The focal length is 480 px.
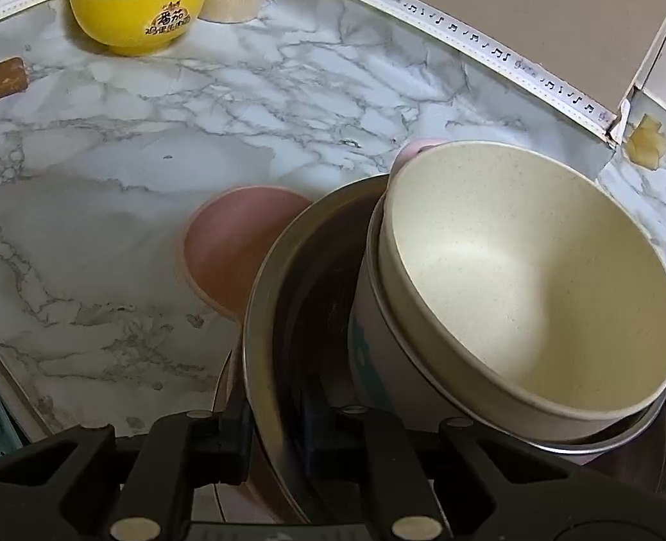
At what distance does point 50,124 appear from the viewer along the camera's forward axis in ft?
1.030

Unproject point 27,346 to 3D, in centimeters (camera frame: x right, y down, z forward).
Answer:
(-15.8, 4.0, 21.3)

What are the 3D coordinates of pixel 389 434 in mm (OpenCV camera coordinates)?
(12, 32, 91)

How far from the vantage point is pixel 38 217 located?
26.1 cm

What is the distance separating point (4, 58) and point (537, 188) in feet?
1.486

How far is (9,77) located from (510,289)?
0.412 m

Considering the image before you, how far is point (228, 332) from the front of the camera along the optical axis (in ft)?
0.808

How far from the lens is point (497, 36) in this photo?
394 millimetres

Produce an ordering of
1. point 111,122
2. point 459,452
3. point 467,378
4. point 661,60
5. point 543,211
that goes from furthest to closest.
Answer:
point 661,60, point 111,122, point 543,211, point 467,378, point 459,452

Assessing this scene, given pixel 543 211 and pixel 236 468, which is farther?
pixel 543 211

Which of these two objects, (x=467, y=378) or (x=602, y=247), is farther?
(x=602, y=247)

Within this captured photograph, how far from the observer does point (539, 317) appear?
0.186m

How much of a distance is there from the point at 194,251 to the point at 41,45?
35.1cm

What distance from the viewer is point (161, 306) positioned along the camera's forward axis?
24.6 cm

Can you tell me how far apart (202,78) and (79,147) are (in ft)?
0.429

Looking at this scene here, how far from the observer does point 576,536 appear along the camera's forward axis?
0.182 ft

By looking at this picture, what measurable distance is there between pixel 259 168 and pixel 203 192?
0.046 meters

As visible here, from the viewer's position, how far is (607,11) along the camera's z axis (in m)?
0.314

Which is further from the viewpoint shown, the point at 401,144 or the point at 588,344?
the point at 401,144

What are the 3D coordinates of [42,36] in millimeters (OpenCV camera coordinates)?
(-277, -232, 368)

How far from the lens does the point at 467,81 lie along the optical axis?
0.427 metres

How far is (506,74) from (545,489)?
412mm

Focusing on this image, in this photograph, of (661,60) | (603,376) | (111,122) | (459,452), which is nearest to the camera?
(459,452)
